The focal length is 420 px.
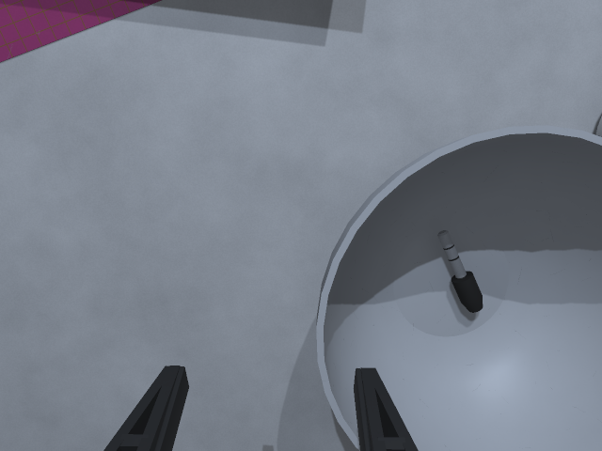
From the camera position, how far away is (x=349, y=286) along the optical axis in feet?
0.758

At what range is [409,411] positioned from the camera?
0.237 m

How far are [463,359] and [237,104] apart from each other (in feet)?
0.663

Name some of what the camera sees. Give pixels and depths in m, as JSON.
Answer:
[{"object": "bowl", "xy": [523, 277], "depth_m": 0.255}, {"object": "plug", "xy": [461, 276], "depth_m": 0.244}]

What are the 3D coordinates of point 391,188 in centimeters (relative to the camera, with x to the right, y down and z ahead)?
(3.7, -1.5, 17.1)

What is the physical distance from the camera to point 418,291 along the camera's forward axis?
0.835ft

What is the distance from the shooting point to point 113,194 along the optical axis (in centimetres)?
23.6

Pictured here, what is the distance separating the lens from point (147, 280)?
0.247 m

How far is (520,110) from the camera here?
0.794 ft

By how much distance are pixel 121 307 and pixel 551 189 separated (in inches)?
9.73

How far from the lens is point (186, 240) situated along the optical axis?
0.244 m

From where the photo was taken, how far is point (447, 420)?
23.9 centimetres

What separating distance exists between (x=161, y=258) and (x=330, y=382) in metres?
0.120

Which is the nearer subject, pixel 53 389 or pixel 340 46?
pixel 340 46

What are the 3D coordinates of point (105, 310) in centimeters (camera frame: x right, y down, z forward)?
(-11.4, 5.0, 24.8)

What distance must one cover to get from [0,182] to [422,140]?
23.5 centimetres
